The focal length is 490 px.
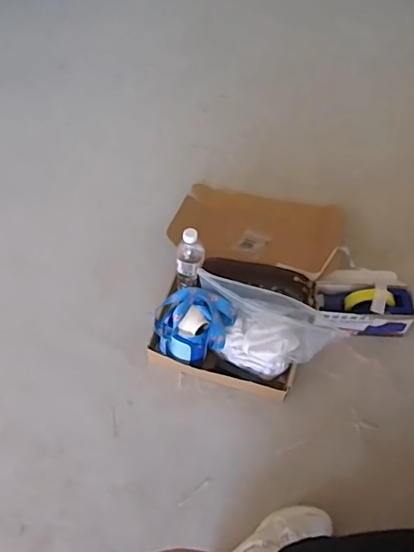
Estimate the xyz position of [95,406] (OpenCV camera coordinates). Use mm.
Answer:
(-249, 285, 1063)

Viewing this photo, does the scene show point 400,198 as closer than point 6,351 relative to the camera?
No

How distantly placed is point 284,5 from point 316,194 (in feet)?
2.476

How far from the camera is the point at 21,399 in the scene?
3.465 ft

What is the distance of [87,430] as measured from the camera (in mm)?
1032

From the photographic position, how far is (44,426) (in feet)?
3.381

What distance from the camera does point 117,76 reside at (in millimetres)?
1678

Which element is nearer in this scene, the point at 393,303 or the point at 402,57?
the point at 393,303

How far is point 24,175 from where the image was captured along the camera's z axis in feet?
5.307

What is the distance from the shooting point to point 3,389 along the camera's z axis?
3.502 ft

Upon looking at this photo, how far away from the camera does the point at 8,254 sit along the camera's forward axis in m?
1.303

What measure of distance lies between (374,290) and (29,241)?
0.925 meters

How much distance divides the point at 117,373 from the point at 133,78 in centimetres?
107.8

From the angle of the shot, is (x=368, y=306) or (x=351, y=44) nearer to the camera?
(x=368, y=306)

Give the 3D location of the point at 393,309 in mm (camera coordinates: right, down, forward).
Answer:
(395, 72, 1116)

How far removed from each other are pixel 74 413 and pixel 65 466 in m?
0.108

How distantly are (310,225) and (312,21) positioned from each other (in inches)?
38.15

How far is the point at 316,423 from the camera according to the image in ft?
3.436

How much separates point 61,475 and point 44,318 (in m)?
0.371

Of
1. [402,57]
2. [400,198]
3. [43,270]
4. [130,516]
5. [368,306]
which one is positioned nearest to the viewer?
[130,516]

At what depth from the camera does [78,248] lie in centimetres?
138.3

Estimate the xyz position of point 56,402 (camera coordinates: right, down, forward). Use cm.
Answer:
(-33.6, 27.9, 105.9)

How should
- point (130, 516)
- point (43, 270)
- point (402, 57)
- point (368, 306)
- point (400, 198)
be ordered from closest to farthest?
1. point (130, 516)
2. point (368, 306)
3. point (43, 270)
4. point (400, 198)
5. point (402, 57)
